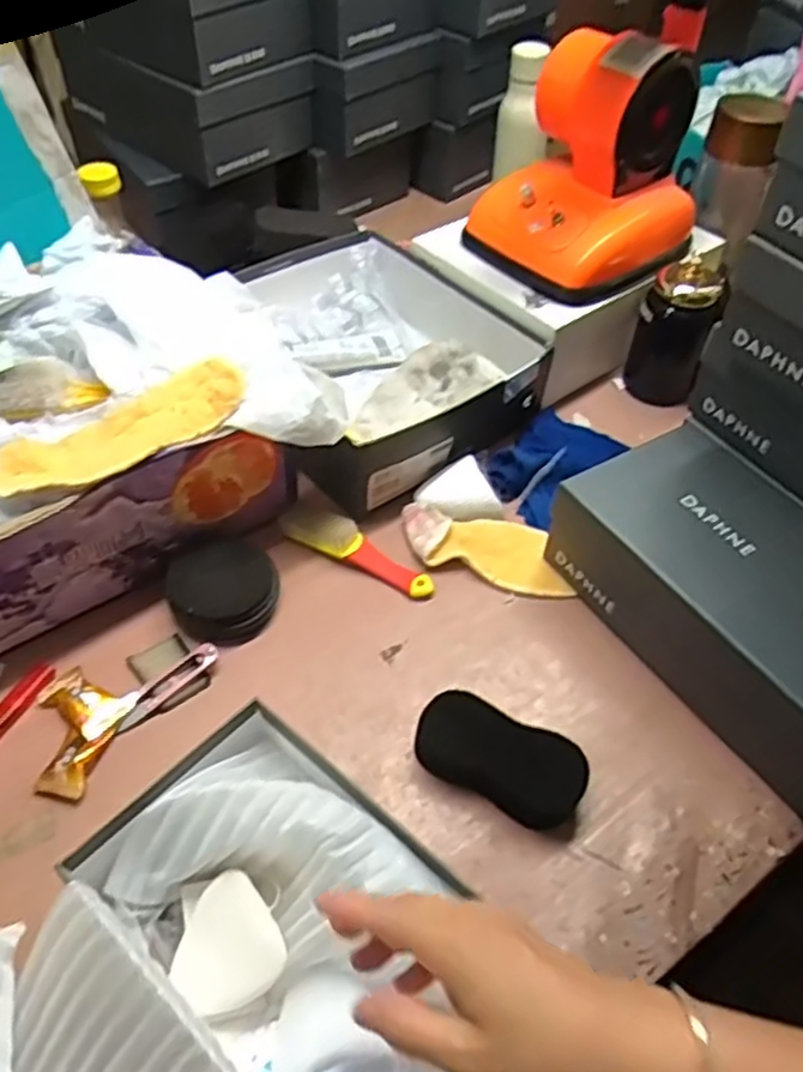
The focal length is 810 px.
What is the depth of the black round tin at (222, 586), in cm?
69.1
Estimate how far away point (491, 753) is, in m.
0.58
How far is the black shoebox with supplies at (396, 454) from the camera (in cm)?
85.3
